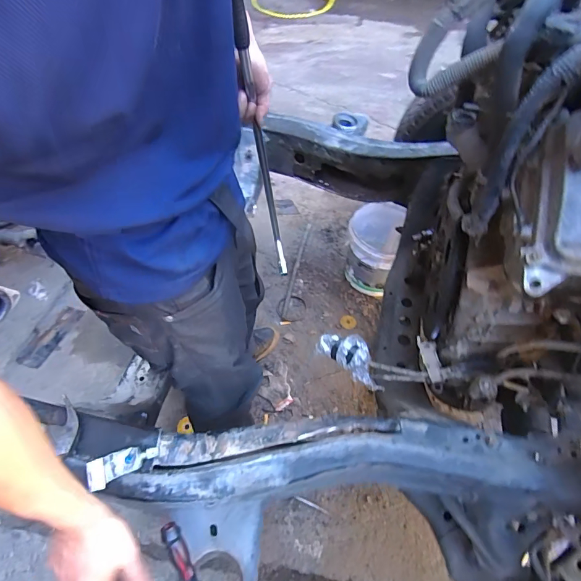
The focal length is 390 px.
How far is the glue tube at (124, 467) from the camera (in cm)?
60.6
